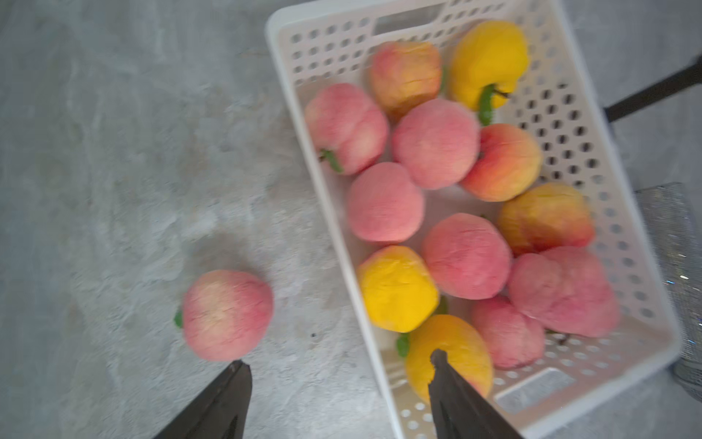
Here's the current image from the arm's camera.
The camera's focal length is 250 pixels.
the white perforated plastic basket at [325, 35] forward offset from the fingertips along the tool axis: 187 mm.
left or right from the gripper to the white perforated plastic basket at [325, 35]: Left.
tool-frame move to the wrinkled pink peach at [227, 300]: Left 84 mm, down 37 mm and forward 75 mm.
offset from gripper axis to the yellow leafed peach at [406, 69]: Right 56 mm and up 107 mm.
